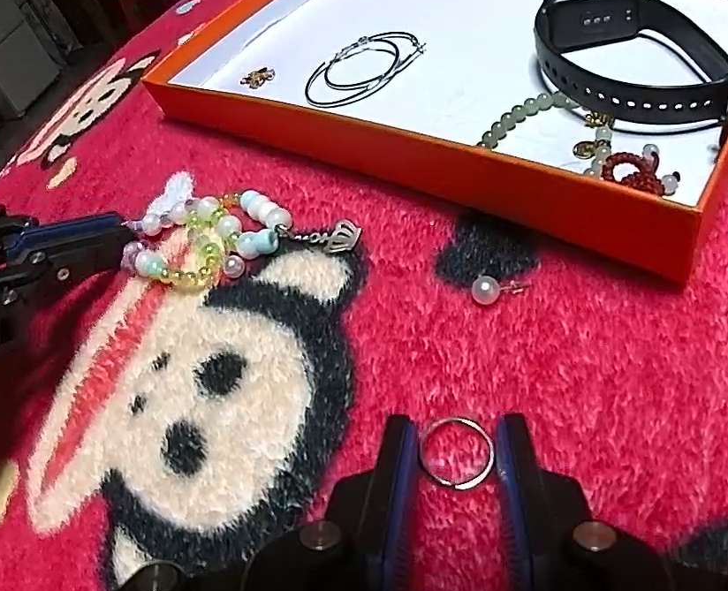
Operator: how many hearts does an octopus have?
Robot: three
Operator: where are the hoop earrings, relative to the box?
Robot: The hoop earrings are in the orange-edged box.
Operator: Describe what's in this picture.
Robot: A gripper is around a ring on a red fuzzy blanket with a cartoon animal print, with other jewelry nearby and in an orange-edged box.
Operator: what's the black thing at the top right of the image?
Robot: a fitness band
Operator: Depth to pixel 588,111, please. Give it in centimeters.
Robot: 17.5
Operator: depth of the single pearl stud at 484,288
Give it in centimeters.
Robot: 14.7
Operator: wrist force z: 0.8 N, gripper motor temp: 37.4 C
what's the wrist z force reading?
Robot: 0.8 N
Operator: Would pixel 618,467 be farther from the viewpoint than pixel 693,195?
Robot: No
